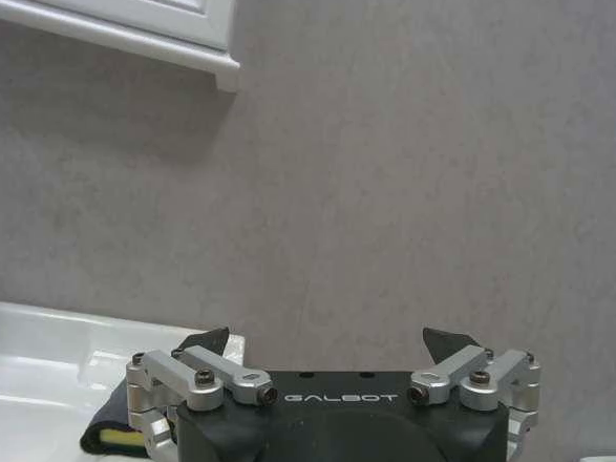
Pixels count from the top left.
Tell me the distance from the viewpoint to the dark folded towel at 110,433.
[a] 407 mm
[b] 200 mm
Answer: [a]
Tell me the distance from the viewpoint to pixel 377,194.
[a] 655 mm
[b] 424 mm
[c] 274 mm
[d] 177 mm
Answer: [a]
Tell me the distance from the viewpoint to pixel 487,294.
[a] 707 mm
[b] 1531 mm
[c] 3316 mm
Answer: [a]
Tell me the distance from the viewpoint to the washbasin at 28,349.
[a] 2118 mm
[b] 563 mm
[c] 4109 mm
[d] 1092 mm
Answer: [b]
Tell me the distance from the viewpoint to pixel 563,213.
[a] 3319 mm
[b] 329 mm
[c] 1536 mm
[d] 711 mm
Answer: [d]
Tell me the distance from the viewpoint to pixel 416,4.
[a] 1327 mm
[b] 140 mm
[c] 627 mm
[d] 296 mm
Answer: [c]
